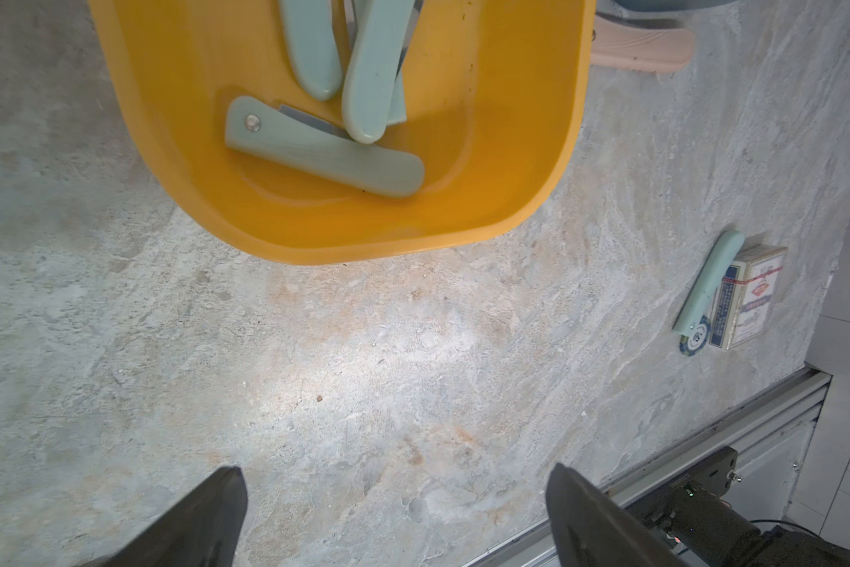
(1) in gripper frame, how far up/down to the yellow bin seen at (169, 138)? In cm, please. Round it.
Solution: It's 8 centimeters up in the gripper's frame.
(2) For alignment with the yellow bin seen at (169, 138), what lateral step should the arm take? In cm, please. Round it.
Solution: It comes to 7 centimeters left.
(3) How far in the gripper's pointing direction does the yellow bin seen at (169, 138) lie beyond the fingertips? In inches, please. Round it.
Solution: Estimated 2 inches.
